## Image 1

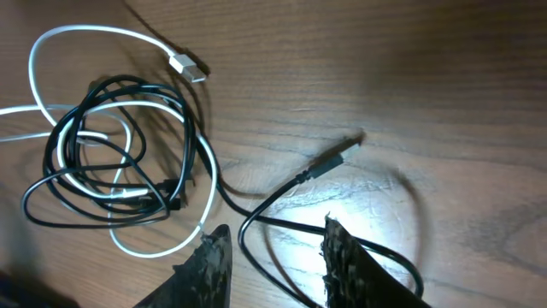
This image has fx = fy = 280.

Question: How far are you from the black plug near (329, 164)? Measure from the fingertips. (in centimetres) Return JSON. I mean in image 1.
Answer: {"answer_cm": 9.4}

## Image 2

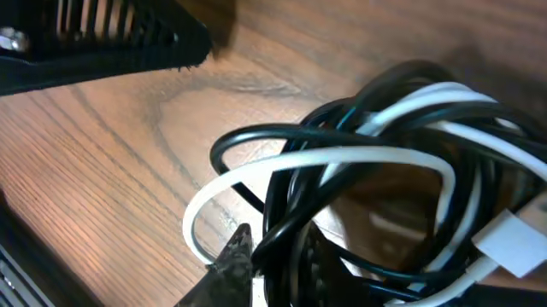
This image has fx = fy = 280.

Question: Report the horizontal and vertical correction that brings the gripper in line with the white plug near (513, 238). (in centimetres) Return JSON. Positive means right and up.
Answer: {"right_cm": 6.8, "up_cm": 1.7}

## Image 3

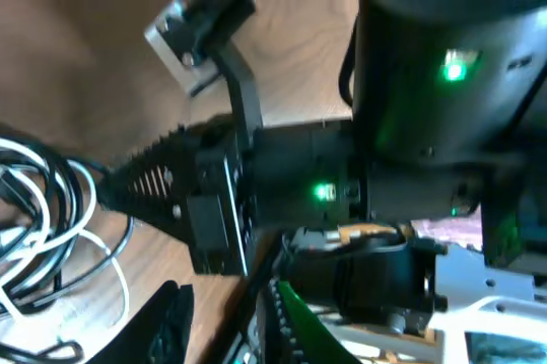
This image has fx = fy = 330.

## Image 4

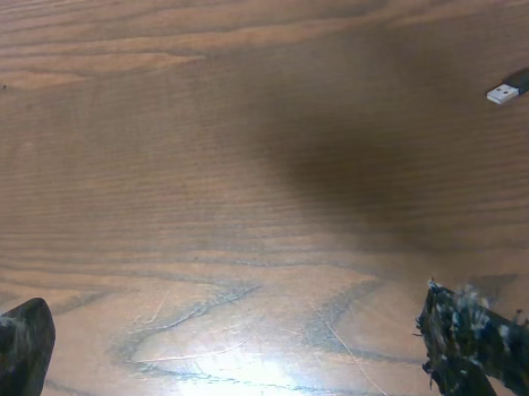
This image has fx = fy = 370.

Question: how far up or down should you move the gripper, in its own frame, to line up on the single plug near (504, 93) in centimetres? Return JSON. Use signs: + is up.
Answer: {"up_cm": 3.7}

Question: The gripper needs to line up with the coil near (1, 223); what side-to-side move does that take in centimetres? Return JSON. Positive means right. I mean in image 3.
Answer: {"right_cm": -12.5}

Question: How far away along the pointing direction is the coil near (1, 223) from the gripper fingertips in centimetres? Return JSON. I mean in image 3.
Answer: {"answer_cm": 8.4}

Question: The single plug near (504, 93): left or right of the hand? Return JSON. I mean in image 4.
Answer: {"answer": "right"}

